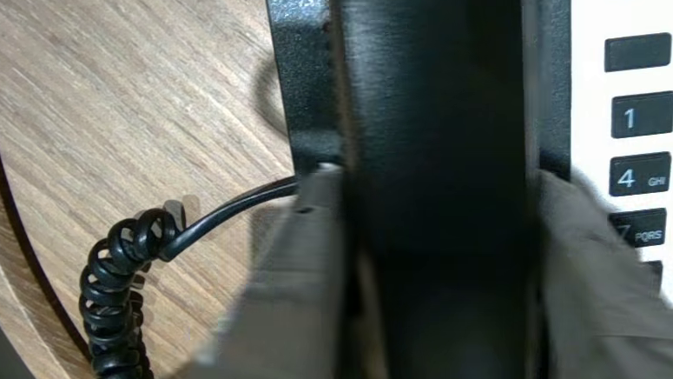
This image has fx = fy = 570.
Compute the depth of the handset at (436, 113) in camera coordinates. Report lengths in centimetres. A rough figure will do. 9 centimetres
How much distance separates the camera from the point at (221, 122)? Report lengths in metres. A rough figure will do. 0.20 metres
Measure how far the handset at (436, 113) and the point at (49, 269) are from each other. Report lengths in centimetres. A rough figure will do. 18 centimetres
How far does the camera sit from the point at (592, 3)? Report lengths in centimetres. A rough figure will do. 14 centimetres
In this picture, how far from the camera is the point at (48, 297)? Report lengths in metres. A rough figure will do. 0.21 metres
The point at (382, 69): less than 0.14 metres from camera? Yep
